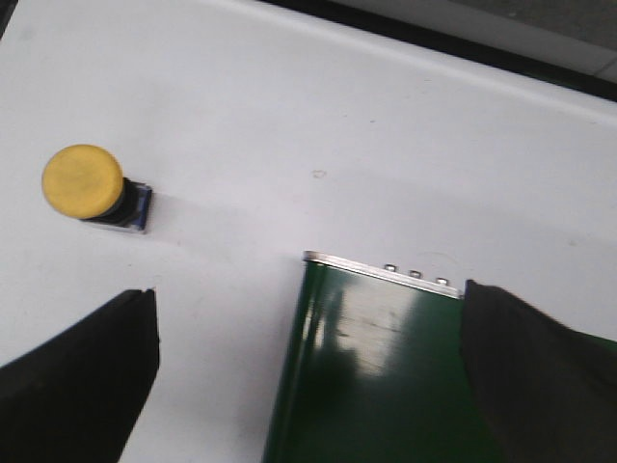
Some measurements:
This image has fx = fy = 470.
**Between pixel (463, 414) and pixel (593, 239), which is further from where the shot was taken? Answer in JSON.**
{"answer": "pixel (593, 239)"}

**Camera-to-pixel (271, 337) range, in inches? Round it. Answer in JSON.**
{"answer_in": 12}

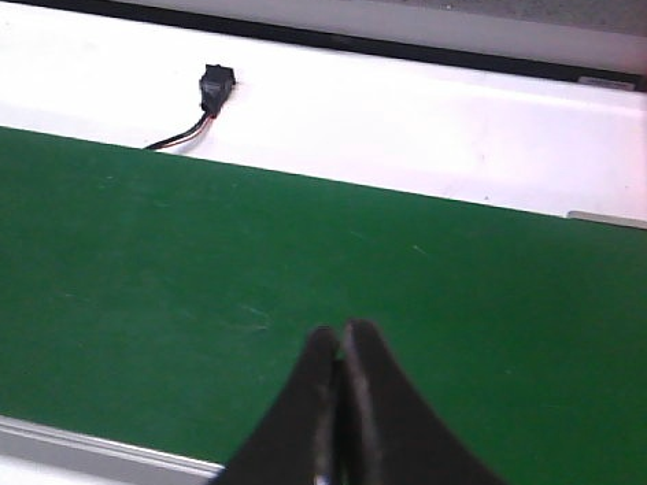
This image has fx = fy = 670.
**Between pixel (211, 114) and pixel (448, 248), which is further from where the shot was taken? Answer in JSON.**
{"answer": "pixel (211, 114)"}

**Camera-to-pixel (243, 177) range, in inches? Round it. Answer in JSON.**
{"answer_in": 14}

